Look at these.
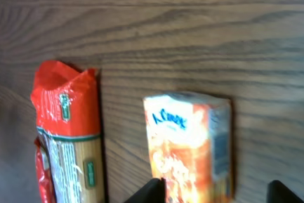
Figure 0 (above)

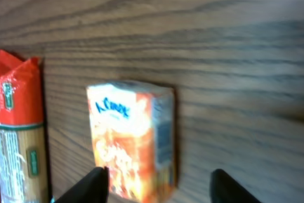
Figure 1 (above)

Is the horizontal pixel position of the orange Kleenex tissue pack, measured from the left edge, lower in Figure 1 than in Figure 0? yes
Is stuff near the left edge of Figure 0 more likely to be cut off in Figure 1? yes
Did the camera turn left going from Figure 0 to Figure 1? no
